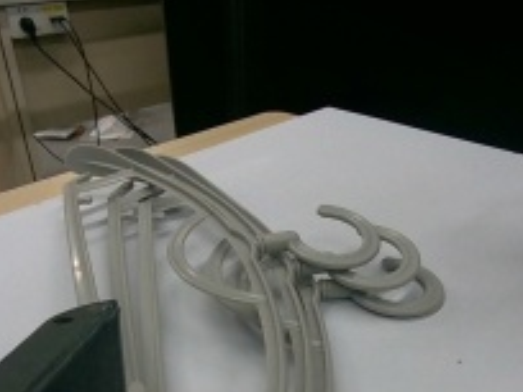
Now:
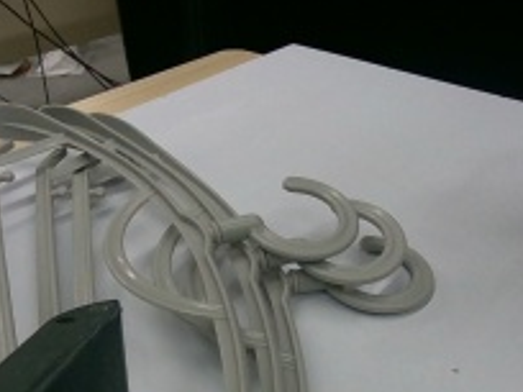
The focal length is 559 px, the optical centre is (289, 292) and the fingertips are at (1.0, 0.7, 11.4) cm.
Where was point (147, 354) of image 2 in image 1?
[198, 338]
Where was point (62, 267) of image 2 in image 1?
[131, 274]
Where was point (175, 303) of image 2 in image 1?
[228, 293]
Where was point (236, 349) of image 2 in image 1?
[276, 330]
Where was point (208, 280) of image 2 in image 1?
[254, 279]
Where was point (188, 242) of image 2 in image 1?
[237, 251]
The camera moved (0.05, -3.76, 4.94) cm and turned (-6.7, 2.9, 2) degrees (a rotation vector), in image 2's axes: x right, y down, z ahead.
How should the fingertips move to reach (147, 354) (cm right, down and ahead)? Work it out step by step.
Same point in image 1: (198, 338)
Lens distortion: small
Without the rotation = (198, 338) rotated by (6.7, -2.9, -2) degrees = (170, 276)
Shift in y = 276 - 354 = -78 px
Pixels from centre = 276 - 292 = -16 px
Depth = (focal length * move down - pixels from centre * move ahead) / shift = (559 * (-3.76) - (-16) * 4.94) / (-78) = (-2101.84 - (-79.04)) / (-78) = -2022.8 / (-78) = 25.9 cm
Right of the camera = (x - centre x) * depth / focal length = (147 - 289) * 25.9 / 559 = -6.6 cm
Down from the camera = (y - centre y) * depth / focal length = (354 - 292) * 25.9 / 559 = 2.9 cm
Offset = (right, down, depth) - fingertips = (-6.6, 2.9, 25.9) - (1.0, 0.7, 11.4) = (-7.6, 2.2, 14.5) cm
Between the fingers? no
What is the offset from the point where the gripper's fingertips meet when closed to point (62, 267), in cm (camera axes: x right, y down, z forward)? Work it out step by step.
Same point in image 1: (131, 274)
Lens distortion: small
Without the rotation = (131, 274) rotated by (6.7, -2.9, -2) degrees = (96, 213)
Shift in y = 213 - 267 = -54 px
Pixels from centre = 213 - 292 = -79 px
Depth = (focal length * move down - pixels from centre * move ahead) / shift = (559 * (-3.76) - (-79) * 4.94) / (-54) = (-2101.84 - (-390.26)) / (-54) = -1711.58 / (-54) = 31.7 cm
Right of the camera = (x - centre x) * depth / focal length = (62 - 289) * 31.7 / 559 = -12.9 cm
Down from the camera = (y - centre y) * depth / focal length = (267 - 292) * 31.7 / 559 = -1.4 cm
Offset = (right, down, depth) - fingertips = (-12.9, -1.4, 31.7) - (1.0, 0.7, 11.4) = (-13.9, -2.1, 20.3) cm
Between the fingers? no
